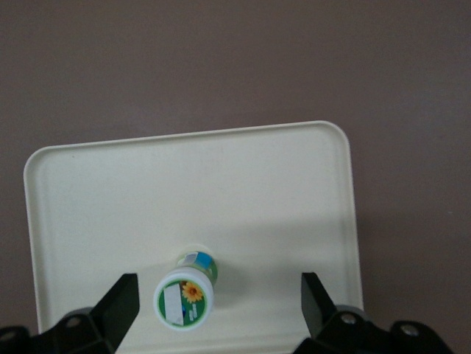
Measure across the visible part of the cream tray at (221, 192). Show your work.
Physical span ≈ 38.8 cm
Opposite edges: (32, 262), (356, 232)
Span in the image = √((356 - 32)² + (262 - 232)²) = 325 px
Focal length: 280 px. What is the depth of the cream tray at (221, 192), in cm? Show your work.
Depth = focal length × physical span / span in the image = 280 × 38.8 / 325 = 33.4 cm
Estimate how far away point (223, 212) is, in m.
0.340
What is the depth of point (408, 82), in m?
0.340
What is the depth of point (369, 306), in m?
0.341
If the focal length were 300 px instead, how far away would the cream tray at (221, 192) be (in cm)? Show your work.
Depth = focal length × physical span / span in the image = 300 × 38.8 / 325 = 35.8 cm
